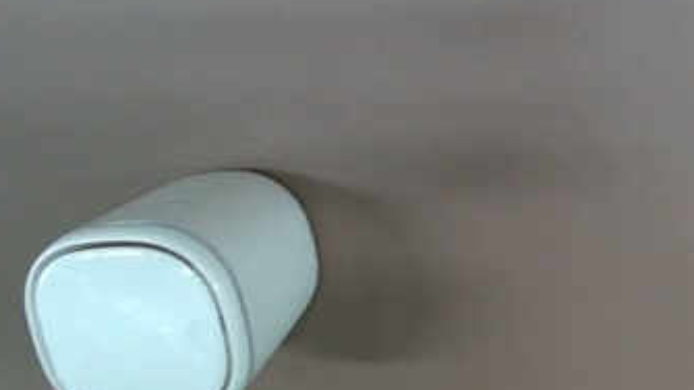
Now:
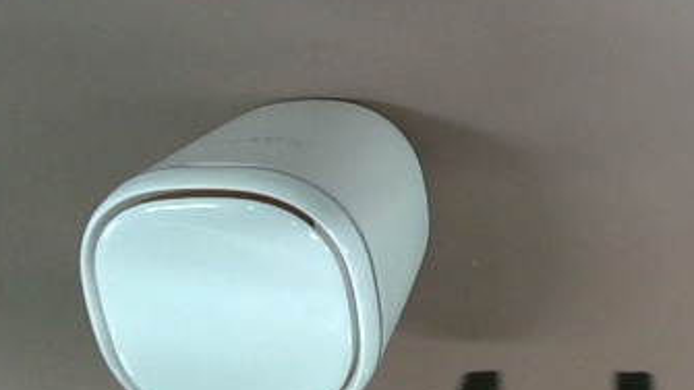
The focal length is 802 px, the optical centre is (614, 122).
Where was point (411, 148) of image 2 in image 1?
[301, 208]
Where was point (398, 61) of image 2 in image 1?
[287, 139]
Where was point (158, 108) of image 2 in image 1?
[107, 183]
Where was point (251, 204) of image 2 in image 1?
[147, 252]
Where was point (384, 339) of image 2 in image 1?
[258, 357]
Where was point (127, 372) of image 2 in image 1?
[63, 384]
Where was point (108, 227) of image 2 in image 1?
[45, 271]
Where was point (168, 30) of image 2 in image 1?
[112, 121]
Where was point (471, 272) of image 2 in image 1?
[357, 307]
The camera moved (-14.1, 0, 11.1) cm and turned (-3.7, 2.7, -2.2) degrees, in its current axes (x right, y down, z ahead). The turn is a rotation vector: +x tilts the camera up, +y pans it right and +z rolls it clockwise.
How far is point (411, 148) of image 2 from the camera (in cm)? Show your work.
Same point in image 1: (301, 208)
Lens distortion: small
Without the rotation = (301, 208) rotated by (3.7, -2.7, 2.2) degrees = (256, 144)
Shift in x = 256 - 411 = -155 px
Pixels from centre = 256 - 614 = -358 px
Depth = (focal length * move right - pixels from centre * move ahead) / shift = (802 * (-14.1) - (-358) * 11.1) / (-155) = (-11308.2 - (-3973.8)) / (-155) = -7334.4 / (-155) = 47.3 cm
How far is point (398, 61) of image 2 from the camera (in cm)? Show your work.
Same point in image 1: (287, 139)
Lens distortion: small
Without the rotation = (287, 139) rotated by (3.7, -2.7, 2.2) degrees = (242, 73)
Shift in x = 242 - 398 = -156 px
Pixels from centre = 242 - 614 = -372 px
Depth = (focal length * move right - pixels from centre * move ahead) / shift = (802 * (-14.1) - (-372) * 11.1) / (-156) = (-11308.2 - (-4129.2)) / (-156) = -7179 / (-156) = 46.0 cm
